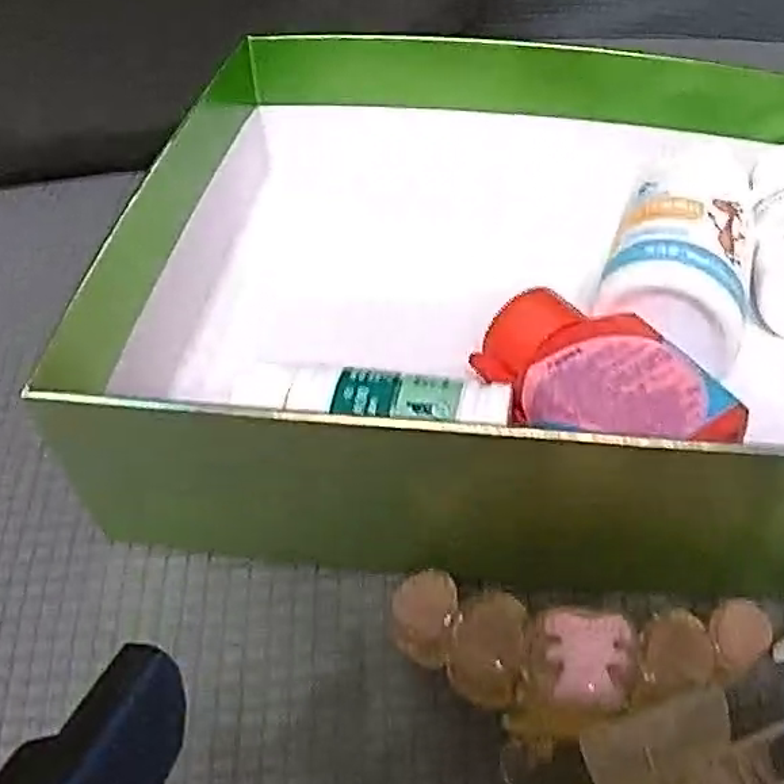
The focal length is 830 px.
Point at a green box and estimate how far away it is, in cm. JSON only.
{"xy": [368, 493], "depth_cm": 20.8}
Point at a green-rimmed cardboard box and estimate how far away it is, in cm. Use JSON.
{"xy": [398, 206], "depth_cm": 35.0}
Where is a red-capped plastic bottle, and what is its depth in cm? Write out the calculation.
Pixel: (578, 371)
Edges: (484, 341), (747, 419)
Size in the image = √((747 − 484)² + (419 − 341)²) = 274 px
Physical size ≈ 8.6 cm
Depth = focal length × physical size / size in the image = 830 × 8.6 / 274 = 26.1 cm
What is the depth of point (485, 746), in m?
0.208
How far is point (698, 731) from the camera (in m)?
0.173
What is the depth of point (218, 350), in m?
0.294
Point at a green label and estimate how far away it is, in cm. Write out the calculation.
Pixel: (368, 390)
Edges: (334, 390), (459, 399)
Size in the image = √((459 − 334)² + (399 − 390)²) = 125 px
Physical size ≈ 3.5 cm
Depth = focal length × physical size / size in the image = 830 × 3.5 / 125 = 23.2 cm
